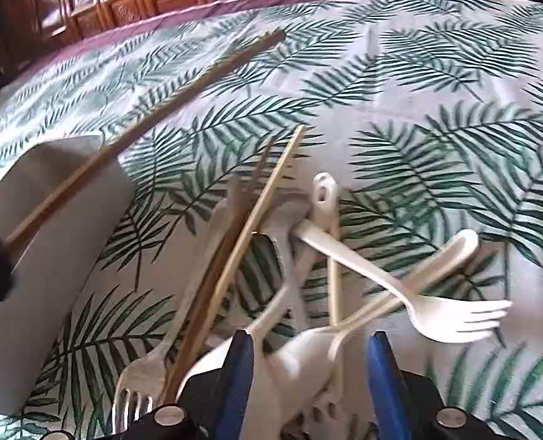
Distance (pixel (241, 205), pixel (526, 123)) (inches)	8.7
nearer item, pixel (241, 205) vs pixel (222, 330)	pixel (222, 330)
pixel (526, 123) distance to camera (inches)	9.6
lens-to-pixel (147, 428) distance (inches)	2.9
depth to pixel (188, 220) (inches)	10.2
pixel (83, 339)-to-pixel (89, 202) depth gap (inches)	1.3
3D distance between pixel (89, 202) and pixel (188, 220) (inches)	2.8
